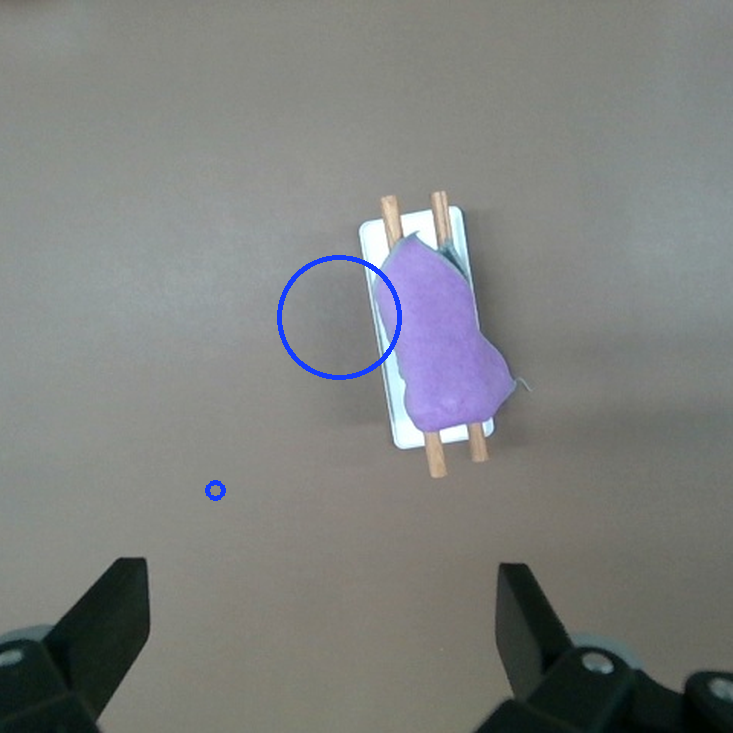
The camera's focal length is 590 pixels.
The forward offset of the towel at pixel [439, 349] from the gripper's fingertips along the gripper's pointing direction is 0.341 m.
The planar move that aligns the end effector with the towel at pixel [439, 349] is 0.074 m right and 0.053 m up.
